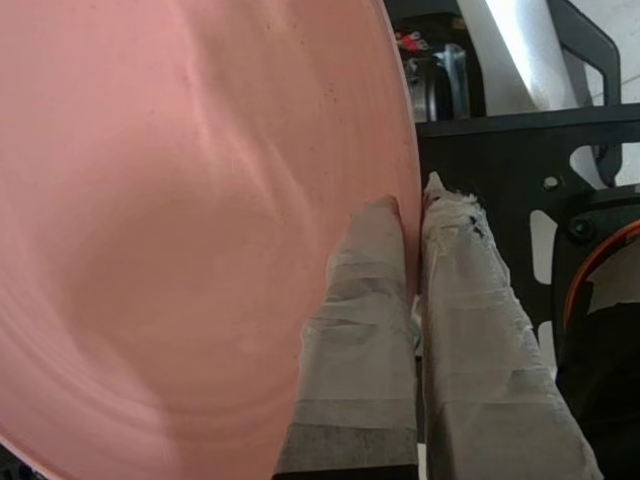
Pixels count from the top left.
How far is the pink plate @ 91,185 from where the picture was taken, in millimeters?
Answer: I'd say 206 millimeters.
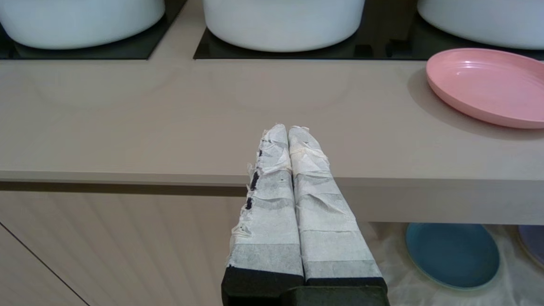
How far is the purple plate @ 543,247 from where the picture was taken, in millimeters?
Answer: I'd say 682 millimeters.
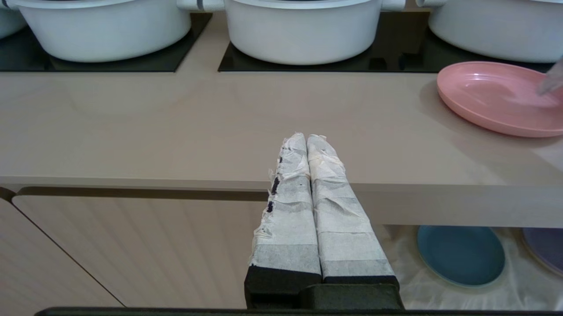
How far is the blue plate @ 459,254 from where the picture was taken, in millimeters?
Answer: I'd say 665 millimeters.
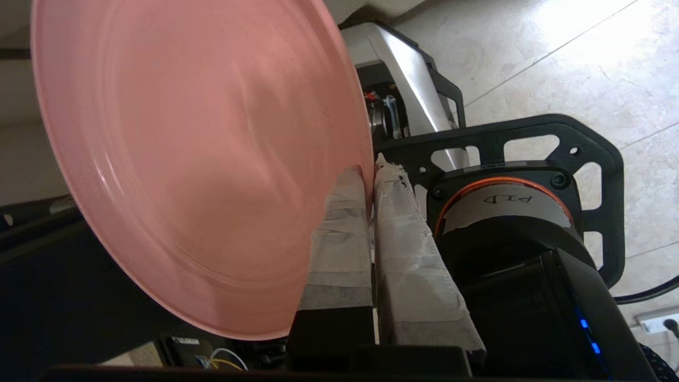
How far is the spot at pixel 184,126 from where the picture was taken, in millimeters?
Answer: I'd say 195 millimeters.
